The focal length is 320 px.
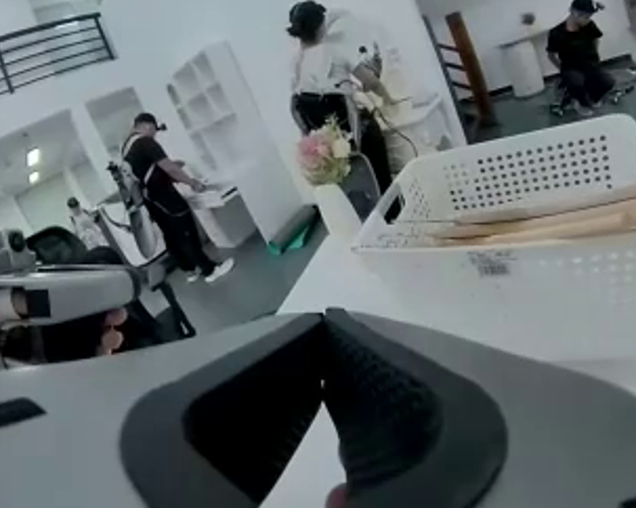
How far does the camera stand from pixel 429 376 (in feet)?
0.245

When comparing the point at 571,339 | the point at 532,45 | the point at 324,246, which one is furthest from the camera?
the point at 532,45

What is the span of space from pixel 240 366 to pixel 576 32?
3376 millimetres

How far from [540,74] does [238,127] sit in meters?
3.578

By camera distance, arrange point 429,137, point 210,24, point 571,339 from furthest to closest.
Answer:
point 210,24
point 429,137
point 571,339

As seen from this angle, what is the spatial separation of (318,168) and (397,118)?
135.0 centimetres

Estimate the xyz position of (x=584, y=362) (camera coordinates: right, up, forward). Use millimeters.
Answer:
(308, -149, 322)

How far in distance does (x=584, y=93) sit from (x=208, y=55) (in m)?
3.435

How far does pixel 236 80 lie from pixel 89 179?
2.797 meters

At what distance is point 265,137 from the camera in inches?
110.16

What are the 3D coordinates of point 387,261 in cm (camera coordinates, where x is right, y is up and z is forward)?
(8.0, -1.0, 37.3)

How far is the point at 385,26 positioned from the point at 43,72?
14.316 feet

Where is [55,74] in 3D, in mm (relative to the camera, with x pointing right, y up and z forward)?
(-3509, 2071, 2999)

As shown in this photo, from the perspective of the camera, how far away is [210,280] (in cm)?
289.8

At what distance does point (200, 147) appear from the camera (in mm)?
3229

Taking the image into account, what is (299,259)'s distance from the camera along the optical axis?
2.579m

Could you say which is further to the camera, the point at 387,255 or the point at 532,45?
the point at 532,45

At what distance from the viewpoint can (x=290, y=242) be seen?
2833 millimetres

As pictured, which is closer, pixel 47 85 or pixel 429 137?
pixel 429 137

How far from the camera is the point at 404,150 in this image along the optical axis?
1768 millimetres

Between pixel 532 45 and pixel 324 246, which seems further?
pixel 532 45

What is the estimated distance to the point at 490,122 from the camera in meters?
2.975

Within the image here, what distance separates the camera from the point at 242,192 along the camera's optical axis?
267.6 centimetres
